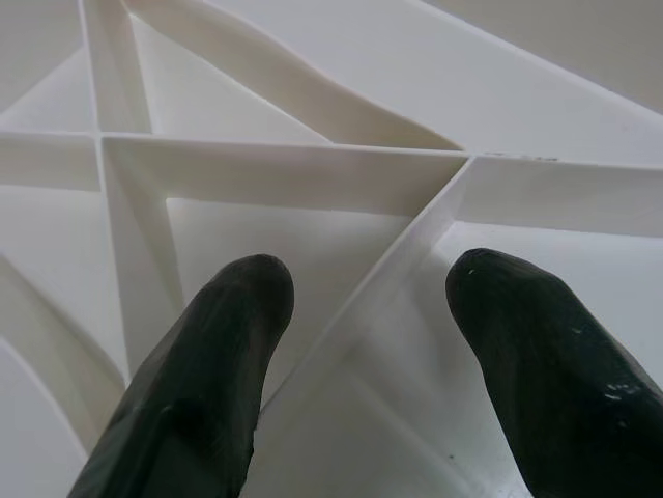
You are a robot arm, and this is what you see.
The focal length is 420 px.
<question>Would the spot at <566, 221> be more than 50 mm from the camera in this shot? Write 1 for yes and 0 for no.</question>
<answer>1</answer>
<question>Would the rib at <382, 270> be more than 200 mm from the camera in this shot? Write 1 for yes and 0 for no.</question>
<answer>0</answer>
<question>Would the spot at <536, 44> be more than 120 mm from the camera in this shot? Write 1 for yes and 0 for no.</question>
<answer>1</answer>
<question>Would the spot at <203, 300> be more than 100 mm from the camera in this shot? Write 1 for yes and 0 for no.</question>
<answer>0</answer>
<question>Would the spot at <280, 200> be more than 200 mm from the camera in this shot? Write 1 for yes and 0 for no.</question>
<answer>0</answer>
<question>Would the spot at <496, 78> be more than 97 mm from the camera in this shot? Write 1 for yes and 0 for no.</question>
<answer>1</answer>
